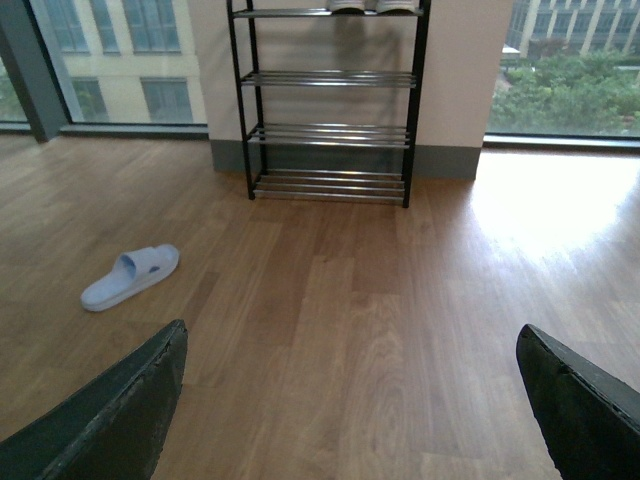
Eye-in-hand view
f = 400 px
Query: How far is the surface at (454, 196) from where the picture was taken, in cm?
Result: Approximately 127.3 centimeters
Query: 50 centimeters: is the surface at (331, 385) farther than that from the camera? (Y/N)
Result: Y
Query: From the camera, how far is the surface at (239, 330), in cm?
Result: Approximately 78.8 centimeters
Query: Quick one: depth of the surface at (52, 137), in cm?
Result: Approximately 176.2 centimeters
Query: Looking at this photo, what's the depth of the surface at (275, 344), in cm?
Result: Approximately 75.8 centimeters
